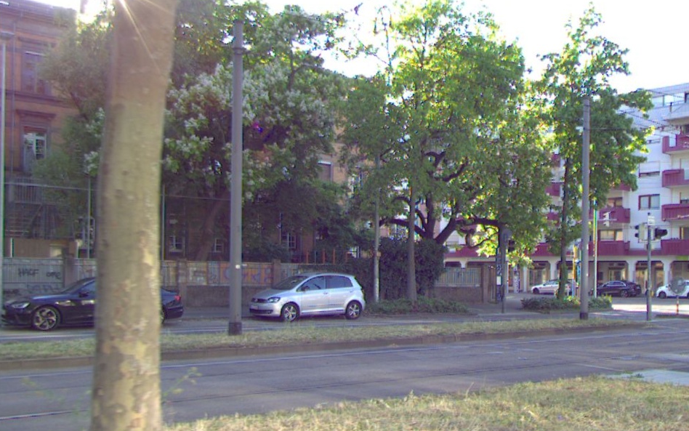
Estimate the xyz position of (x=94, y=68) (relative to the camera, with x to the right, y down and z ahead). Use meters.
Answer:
(-0.99, -0.56, 2.98)

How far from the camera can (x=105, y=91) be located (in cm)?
293

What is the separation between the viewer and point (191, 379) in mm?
9805

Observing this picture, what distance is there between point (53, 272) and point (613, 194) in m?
57.3

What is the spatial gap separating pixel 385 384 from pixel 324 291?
15.0 metres

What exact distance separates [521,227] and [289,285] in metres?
17.0

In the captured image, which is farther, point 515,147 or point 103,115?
point 515,147

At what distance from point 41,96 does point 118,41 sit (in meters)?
43.7

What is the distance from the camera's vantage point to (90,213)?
9.54ft

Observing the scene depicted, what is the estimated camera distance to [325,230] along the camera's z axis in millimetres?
48697

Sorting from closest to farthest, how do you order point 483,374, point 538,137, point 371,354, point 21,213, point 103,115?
point 103,115, point 483,374, point 371,354, point 538,137, point 21,213

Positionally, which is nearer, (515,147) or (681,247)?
(515,147)

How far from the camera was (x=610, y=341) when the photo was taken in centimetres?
1514

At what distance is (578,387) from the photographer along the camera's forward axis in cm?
788

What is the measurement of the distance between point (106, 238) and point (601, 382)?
22.2 ft

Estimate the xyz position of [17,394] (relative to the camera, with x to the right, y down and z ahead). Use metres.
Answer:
(-3.92, 2.08, 8.85)

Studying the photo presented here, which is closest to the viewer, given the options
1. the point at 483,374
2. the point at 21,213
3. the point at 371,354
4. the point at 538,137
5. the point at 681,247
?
the point at 483,374

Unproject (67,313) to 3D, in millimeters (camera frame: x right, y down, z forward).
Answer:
(-7385, 2572, 19785)

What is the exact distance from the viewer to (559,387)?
25.4 ft

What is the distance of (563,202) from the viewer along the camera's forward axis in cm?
3253

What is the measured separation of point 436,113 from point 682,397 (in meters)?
18.3

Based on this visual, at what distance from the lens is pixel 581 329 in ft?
59.7
